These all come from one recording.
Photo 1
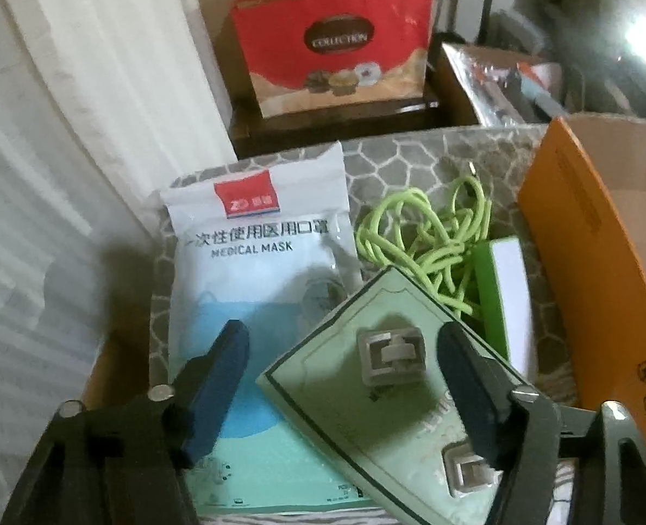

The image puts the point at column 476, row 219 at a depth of 20 cm.
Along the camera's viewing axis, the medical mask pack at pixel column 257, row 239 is 24 cm out.
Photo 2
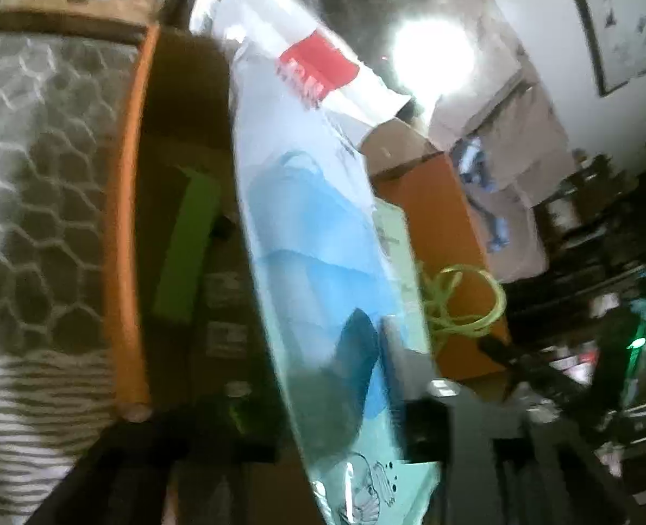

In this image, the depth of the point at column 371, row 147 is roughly 29 cm.
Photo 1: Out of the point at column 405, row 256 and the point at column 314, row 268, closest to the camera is the point at column 405, row 256.
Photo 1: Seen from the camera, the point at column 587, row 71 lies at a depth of 51 cm.
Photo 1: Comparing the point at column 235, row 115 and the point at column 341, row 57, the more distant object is the point at column 235, row 115.
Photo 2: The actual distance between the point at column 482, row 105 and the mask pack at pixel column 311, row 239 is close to 122 cm.
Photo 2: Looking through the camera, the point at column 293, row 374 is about 9 cm away.
